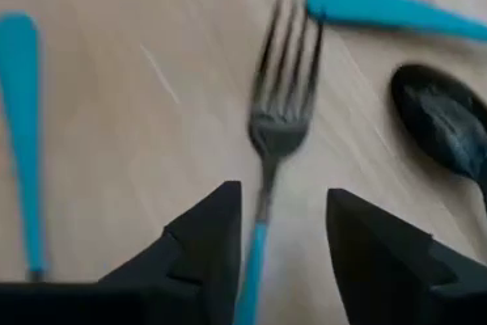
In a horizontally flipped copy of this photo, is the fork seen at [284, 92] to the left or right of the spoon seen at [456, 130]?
right
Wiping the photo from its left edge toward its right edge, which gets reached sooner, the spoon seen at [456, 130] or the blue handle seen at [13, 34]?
the blue handle
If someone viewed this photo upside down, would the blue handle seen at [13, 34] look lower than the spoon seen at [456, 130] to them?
yes
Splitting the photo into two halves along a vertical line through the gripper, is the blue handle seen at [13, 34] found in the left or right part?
left
